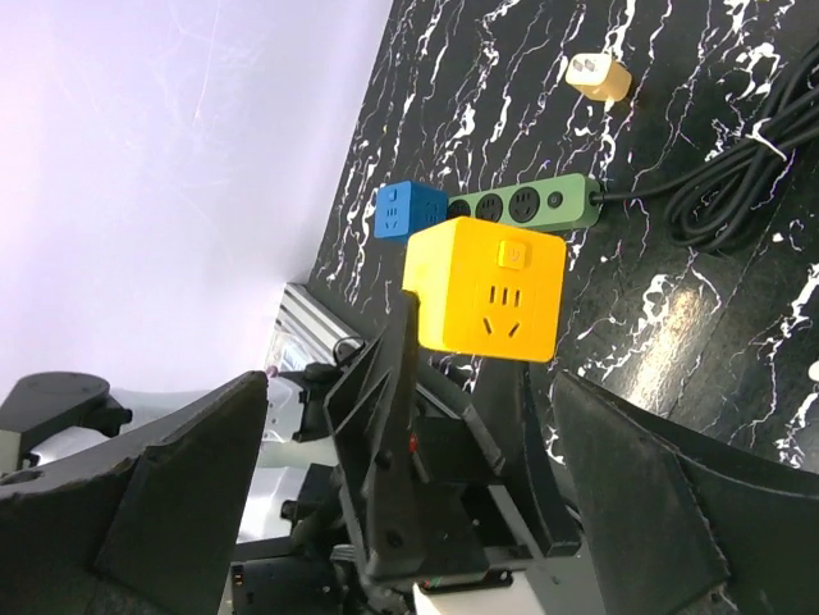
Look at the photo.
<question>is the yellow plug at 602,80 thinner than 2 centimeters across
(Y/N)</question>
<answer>N</answer>
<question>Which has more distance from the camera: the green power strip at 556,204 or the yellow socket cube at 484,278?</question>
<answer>green power strip</answer>
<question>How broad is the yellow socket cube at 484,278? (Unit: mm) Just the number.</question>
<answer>77</answer>
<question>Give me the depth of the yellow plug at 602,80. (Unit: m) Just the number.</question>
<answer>0.439</answer>
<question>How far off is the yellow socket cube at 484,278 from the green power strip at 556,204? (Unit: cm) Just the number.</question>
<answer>29.2</answer>
